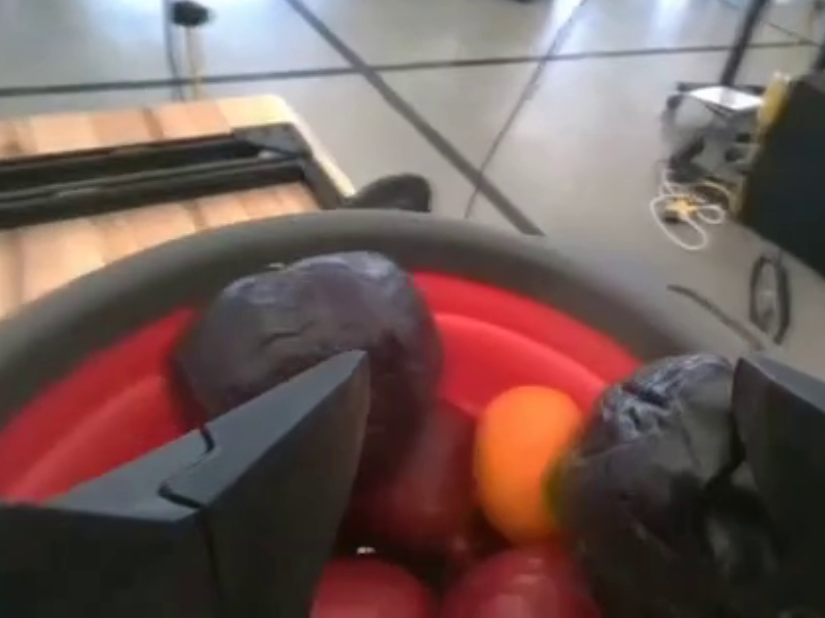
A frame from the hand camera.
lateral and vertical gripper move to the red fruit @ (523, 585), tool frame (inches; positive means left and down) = [0.2, 2.3]
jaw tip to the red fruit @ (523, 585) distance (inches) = 2.4
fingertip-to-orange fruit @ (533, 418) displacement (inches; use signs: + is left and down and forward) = [0.1, 1.5, 1.7]
